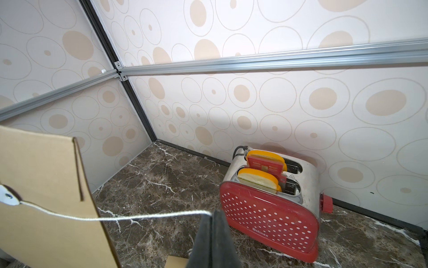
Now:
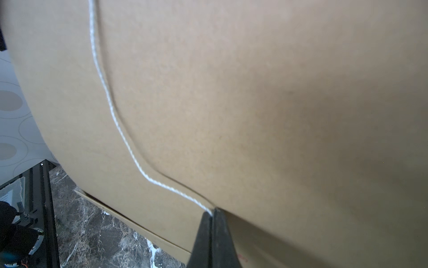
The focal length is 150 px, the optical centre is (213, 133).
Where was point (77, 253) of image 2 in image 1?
out of view
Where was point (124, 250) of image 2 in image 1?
out of view
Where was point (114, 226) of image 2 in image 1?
out of view
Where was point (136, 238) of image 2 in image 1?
out of view
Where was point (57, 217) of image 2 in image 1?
out of view
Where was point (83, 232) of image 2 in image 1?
out of view
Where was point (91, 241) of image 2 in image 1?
out of view
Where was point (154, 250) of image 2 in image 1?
out of view
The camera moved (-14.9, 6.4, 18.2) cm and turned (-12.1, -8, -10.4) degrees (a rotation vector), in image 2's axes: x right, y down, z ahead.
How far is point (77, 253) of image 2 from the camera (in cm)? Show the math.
In image 1: out of view, so can't triangulate
Depth ≈ 33.8 cm
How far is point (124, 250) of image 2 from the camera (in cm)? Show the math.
In image 1: out of view, so can't triangulate
Depth ≈ 32.8 cm
